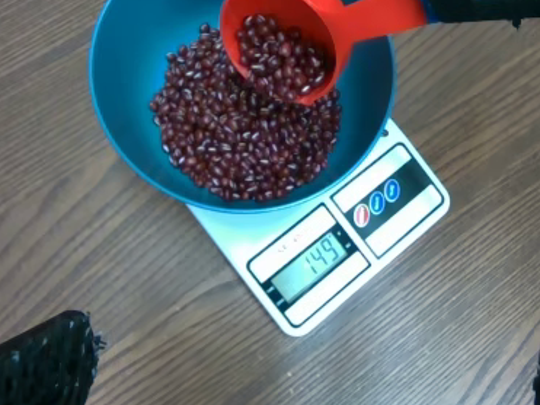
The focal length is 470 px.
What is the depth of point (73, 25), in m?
0.360
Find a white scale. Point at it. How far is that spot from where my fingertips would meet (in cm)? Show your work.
Where the fingertips would meet: pixel (321, 339), depth ~ 9.5 cm
White scale: pixel (310, 249), depth ~ 32.2 cm
Ahead = object depth - fingertip depth = 32.2 - 9.5 = 22.7 cm
Right of the fingertips ~ -1.0 cm
Down from the fingertips ~ 1.9 cm
Total distance = sqrt(ahead**2 + right**2 + down**2) = sqrt(22.7**2 + (-1.0)**2 + 1.9**2) = 22.8 cm
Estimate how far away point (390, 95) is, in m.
0.267
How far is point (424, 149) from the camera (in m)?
0.370
